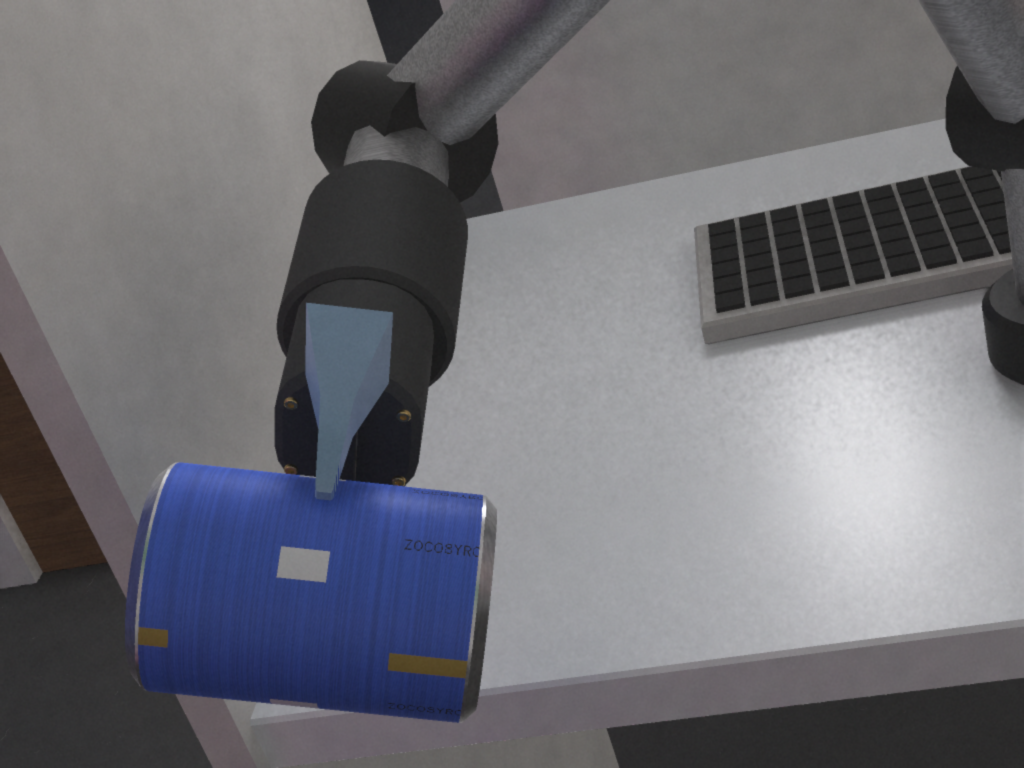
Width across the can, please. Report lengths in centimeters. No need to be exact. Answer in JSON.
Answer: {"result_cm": 7}
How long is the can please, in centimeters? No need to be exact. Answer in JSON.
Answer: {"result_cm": 11}
